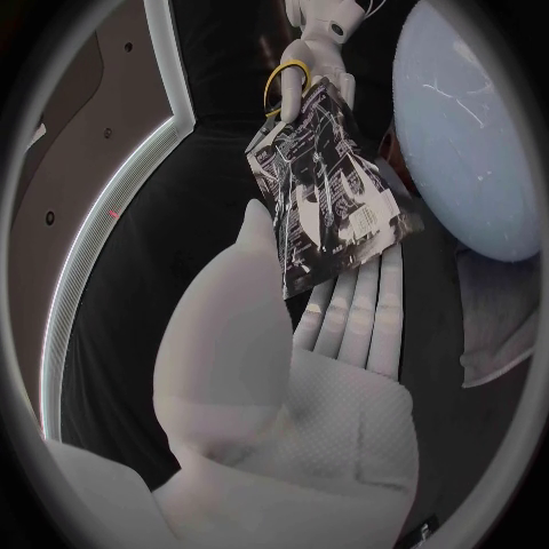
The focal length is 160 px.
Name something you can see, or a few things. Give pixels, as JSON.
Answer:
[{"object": "packet", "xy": [325, 189]}]

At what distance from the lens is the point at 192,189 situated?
83.4 cm

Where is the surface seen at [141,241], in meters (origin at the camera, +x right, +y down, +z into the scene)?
(-0.807, -0.159, 0.717)

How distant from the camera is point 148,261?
0.667 metres

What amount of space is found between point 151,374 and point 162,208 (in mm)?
769

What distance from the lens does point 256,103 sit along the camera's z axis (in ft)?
2.873

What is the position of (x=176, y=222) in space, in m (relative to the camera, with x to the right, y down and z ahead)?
(-0.555, -0.236, 0.748)

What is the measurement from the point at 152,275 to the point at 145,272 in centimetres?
6.0

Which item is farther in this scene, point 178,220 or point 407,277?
point 178,220

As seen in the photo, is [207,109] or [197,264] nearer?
[197,264]

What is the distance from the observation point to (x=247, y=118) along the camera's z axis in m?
0.988

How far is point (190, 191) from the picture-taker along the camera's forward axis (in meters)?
0.828

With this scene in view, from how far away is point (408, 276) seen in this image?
0.247 meters

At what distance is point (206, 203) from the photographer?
0.785m

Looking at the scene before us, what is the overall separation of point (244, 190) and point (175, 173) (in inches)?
24.37

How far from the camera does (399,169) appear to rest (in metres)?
0.225

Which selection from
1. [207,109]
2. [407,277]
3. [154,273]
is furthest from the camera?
[207,109]

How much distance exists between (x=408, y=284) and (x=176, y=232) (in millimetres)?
952
